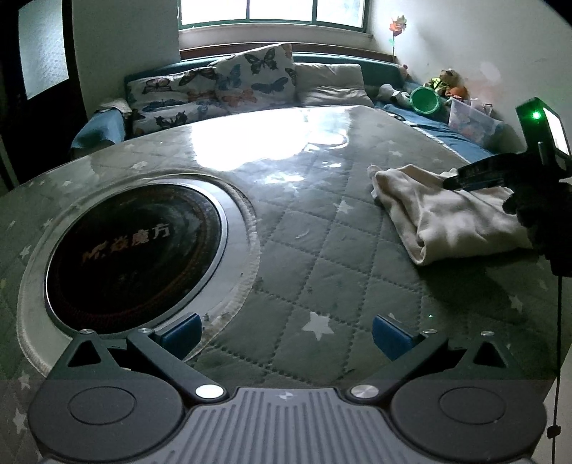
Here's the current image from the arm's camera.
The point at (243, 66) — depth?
1.433 metres.
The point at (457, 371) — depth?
0.060 metres.
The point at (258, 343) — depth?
0.185 metres.
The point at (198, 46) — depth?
1.763 metres.
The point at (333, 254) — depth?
0.248 metres.
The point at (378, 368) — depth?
0.172 metres.
